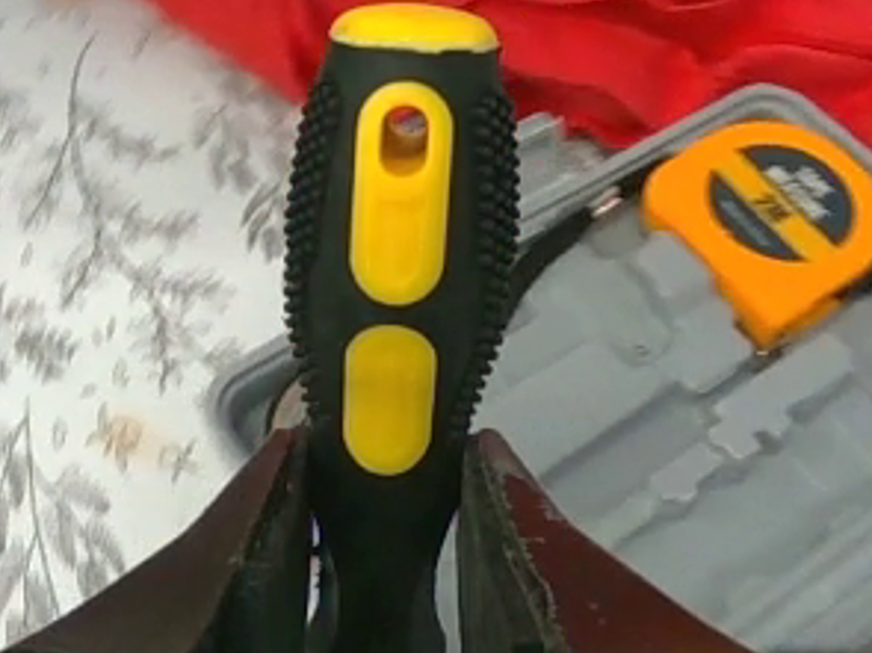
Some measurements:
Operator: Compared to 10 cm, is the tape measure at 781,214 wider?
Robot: No
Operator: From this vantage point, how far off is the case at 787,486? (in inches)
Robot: 11 in
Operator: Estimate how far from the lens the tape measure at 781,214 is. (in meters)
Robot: 0.31 m
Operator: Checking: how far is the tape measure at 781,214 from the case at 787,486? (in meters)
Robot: 0.08 m
